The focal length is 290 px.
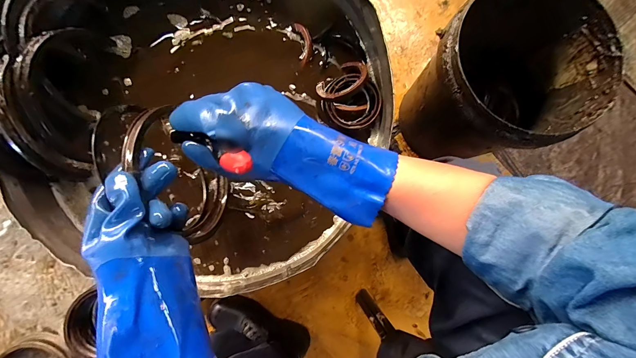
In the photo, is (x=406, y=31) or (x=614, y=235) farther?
(x=406, y=31)

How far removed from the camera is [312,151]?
10.80 inches

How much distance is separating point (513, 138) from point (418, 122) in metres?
0.23

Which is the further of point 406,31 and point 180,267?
point 406,31

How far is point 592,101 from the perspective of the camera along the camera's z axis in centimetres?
47.2

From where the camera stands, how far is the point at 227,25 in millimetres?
492

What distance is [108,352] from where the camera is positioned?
0.22 m

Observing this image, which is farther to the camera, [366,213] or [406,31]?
[406,31]

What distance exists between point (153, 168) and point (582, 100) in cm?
66.7

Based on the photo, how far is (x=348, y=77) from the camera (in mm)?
460

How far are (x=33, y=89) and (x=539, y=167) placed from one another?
3.272 ft

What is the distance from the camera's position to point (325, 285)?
2.386 ft

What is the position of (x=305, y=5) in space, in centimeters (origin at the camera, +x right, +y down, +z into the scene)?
(-2.3, -30.4, 50.0)

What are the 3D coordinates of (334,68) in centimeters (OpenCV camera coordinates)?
(2.7, -18.8, 48.6)

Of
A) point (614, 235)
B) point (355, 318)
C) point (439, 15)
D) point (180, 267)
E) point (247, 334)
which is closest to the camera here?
point (614, 235)

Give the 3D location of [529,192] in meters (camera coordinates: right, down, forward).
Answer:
(0.179, 0.012, 0.242)

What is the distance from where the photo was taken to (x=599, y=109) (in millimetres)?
450

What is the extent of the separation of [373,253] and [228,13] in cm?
61.7

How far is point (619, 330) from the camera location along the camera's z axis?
173mm

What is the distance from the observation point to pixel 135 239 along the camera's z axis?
0.26m

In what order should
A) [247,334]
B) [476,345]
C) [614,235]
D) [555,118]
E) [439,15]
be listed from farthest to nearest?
1. [439,15]
2. [247,334]
3. [555,118]
4. [476,345]
5. [614,235]

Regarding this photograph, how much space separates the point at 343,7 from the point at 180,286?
0.48 m

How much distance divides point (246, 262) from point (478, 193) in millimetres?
335
